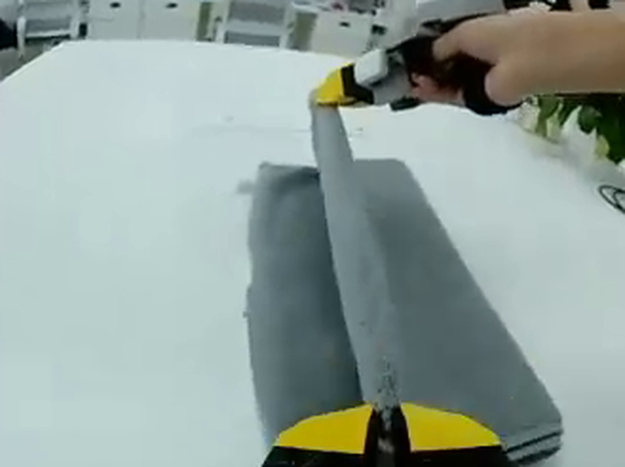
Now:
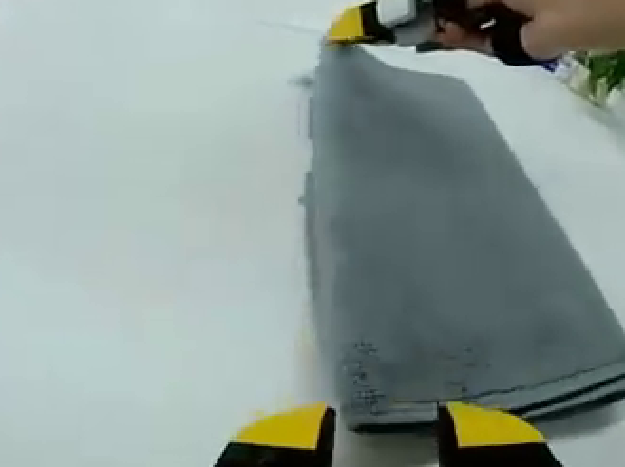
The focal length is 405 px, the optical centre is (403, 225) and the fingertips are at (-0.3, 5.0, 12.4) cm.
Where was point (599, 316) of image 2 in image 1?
[525, 383]
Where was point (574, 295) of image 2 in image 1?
[502, 365]
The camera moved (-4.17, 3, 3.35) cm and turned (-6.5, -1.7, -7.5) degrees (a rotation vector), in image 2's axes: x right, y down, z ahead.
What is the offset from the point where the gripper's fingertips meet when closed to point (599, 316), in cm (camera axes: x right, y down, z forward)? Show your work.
Same point in image 1: (525, 383)
Lens distortion: too large to triangulate
Depth ≈ 21.5 cm
Right of the camera ≈ 11.6 cm
Down from the camera ≈ 5.4 cm
From the fingertips = (right, down, depth) - fingertips = (11.6, 5.4, 21.5) - (-0.3, 5.0, 12.4) = (11.9, 0.4, 9.1) cm
Between the fingers? no
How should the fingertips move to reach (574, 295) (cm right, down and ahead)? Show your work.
Same point in image 1: (502, 365)
Lens distortion: too large to triangulate
Depth ≈ 22.3 cm
Right of the camera ≈ 10.2 cm
Down from the camera ≈ 4.2 cm
From the fingertips = (right, down, depth) - fingertips = (10.2, 4.2, 22.3) - (-0.3, 5.0, 12.4) = (10.5, -0.8, 9.9) cm
Between the fingers? no
